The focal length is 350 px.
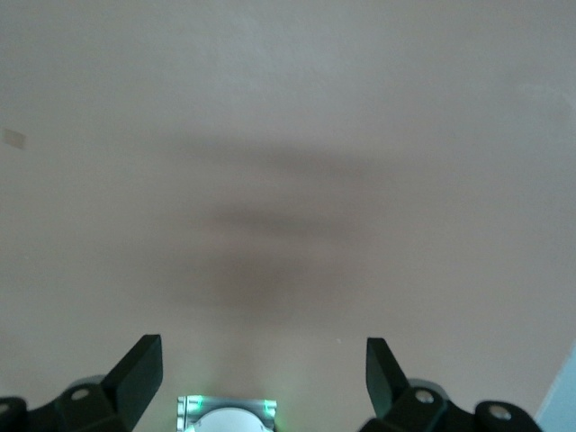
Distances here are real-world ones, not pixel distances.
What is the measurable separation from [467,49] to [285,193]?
0.344m

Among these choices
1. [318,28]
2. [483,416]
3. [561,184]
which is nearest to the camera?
[483,416]

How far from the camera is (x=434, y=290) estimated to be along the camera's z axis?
0.642 m

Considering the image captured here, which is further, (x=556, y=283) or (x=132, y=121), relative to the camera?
(x=556, y=283)

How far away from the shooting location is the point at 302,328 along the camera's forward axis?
652mm

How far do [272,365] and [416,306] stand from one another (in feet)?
0.981

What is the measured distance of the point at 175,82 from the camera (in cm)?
49.8

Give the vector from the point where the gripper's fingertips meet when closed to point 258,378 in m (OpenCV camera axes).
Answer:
(-0.052, 0.259, 0.522)

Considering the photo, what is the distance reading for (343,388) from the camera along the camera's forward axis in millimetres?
708

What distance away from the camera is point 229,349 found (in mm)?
658

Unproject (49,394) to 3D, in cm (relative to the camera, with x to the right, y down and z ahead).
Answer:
(-46.6, 34.4, 67.0)

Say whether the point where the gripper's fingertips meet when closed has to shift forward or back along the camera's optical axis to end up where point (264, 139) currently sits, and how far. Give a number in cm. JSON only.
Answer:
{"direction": "forward", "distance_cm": 36.8}

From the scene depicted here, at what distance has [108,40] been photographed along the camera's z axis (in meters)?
0.475

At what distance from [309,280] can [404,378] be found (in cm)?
50.6

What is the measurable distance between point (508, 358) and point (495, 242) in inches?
10.80

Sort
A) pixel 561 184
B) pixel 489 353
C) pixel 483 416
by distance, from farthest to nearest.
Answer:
pixel 489 353
pixel 561 184
pixel 483 416

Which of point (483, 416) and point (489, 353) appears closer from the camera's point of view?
point (483, 416)

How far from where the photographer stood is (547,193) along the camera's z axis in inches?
23.21

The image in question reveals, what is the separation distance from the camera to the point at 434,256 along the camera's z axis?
0.618 meters

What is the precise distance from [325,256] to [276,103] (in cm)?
26.4

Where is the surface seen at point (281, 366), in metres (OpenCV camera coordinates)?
(-0.018, 0.292, 0.680)

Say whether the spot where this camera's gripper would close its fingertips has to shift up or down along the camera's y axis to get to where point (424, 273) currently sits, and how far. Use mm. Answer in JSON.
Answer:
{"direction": "down", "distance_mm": 41}

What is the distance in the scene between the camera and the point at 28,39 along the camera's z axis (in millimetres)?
469

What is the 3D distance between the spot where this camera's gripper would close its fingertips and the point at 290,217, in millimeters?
417

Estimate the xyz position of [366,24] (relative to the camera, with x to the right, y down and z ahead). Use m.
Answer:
(0.108, -0.272, 0.487)

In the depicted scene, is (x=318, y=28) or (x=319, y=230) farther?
(x=319, y=230)

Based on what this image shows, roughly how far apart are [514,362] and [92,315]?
0.831 m
